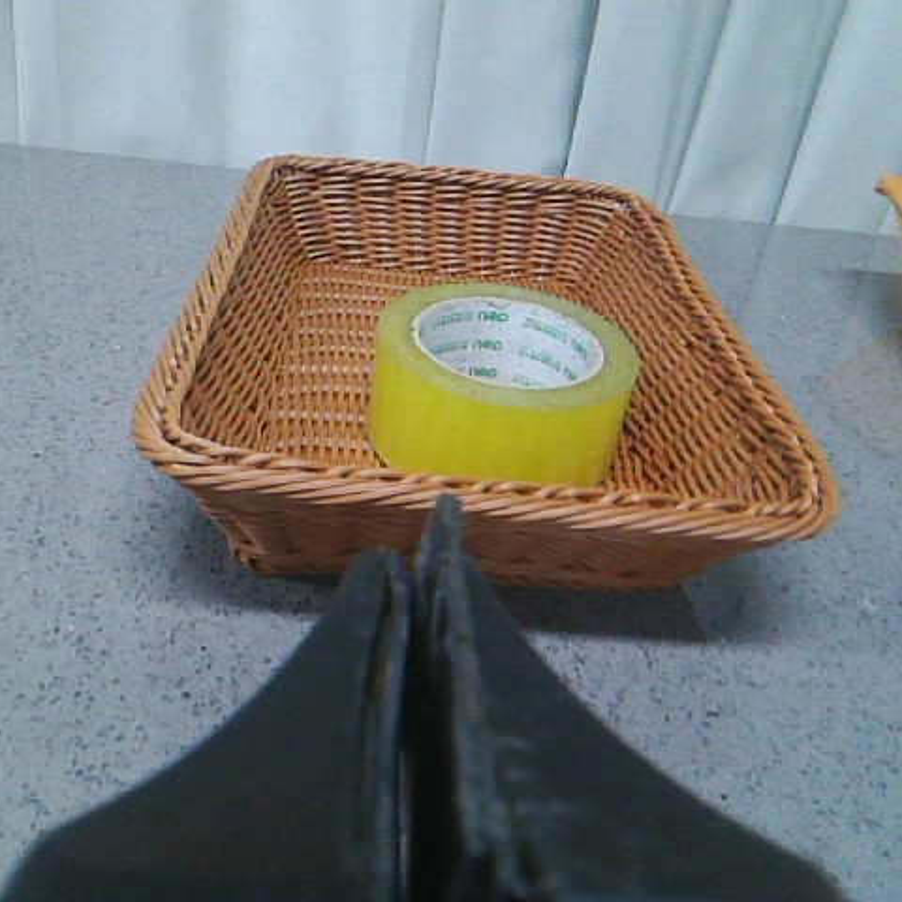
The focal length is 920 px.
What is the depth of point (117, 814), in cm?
6.2
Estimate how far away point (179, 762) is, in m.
0.07
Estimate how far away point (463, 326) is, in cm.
42.0
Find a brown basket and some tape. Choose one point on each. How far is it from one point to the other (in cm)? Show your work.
Brown basket: at (252, 404), depth ≈ 40.5 cm
Tape: at (472, 408), depth ≈ 34.2 cm
Difference in the image plane ≈ 9.3 cm
Depth difference = 40.5 - 34.2 = 6.3 cm
Distance = sqrt(difference in the image plane^2 + depth difference^2) = sqrt(9.3^2 + 6.3^2) = 11.2 cm
